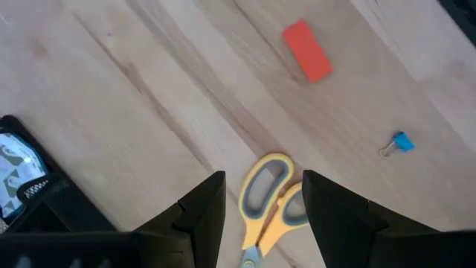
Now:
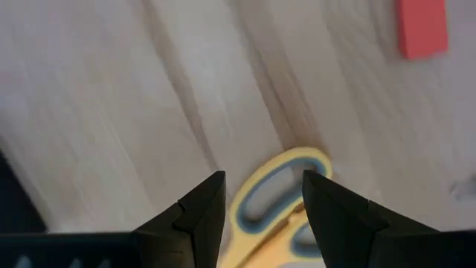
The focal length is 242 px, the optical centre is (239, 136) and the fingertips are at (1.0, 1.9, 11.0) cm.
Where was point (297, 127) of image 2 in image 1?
[262, 142]
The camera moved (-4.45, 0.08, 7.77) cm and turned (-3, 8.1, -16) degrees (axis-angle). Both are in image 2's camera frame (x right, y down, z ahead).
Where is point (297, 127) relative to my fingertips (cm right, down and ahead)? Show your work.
In image 1: (262, 142)
Lens distortion: small
Without the rotation = (262, 142) rotated by (3, -8.1, 16) degrees = (227, 131)
Parallax in x = 227 - 297 = -70 px
Pixels from centre = 227 - 239 = -12 px
Depth = (focal length * move right - pixels from centre * move ahead) / parallax = (242 * (-4.45) - (-12) * 7.77) / (-70) = (-1076.9 - (-93.24)) / (-70) = -983.66 / (-70) = 14.1 cm
Right of the camera = (x - centre x) * depth / focal length = (297 - 239) * 14.1 / 242 = 3.4 cm
Down from the camera = (y - centre y) * depth / focal length = (127 - 136) * 14.1 / 242 = -0.5 cm
From the fingertips = (right, down, depth) - fingertips = (3.4, -0.5, 14.1) - (1.0, 1.9, 11.0) = (2.4, -2.4, 3.1) cm
Would the fingertips close on that exact spot? no
